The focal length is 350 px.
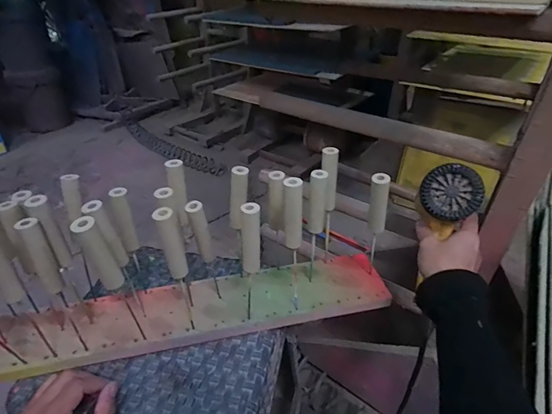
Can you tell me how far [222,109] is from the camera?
9.153 ft

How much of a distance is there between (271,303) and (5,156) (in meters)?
2.67

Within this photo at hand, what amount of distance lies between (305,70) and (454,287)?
1.85m

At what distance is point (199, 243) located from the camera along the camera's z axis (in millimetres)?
388

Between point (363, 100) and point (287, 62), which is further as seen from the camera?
point (287, 62)

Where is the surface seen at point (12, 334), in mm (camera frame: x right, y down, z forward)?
(-327, 159, 428)

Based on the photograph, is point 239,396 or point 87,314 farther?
point 87,314

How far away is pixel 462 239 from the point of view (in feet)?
1.42

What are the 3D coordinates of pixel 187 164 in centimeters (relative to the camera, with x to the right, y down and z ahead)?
(-46.0, -21.9, 181.6)

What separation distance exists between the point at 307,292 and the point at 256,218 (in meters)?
0.17

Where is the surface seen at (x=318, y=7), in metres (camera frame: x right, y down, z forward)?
(0.146, -0.689, 1.227)

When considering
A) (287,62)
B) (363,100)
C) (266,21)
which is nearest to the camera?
(266,21)

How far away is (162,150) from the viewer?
2.03 meters

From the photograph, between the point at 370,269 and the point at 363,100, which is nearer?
the point at 370,269

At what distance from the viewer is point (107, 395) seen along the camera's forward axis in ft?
1.18

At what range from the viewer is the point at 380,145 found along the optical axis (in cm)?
148.9

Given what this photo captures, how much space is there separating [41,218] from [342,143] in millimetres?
1602

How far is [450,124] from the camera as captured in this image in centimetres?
131.5

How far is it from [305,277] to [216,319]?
0.14m

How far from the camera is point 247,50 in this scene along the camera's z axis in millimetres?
2097

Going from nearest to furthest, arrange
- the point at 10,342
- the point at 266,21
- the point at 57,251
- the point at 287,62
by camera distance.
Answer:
the point at 57,251 → the point at 10,342 → the point at 266,21 → the point at 287,62

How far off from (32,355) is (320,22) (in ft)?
4.28

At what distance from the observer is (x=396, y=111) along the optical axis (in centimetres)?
143.9
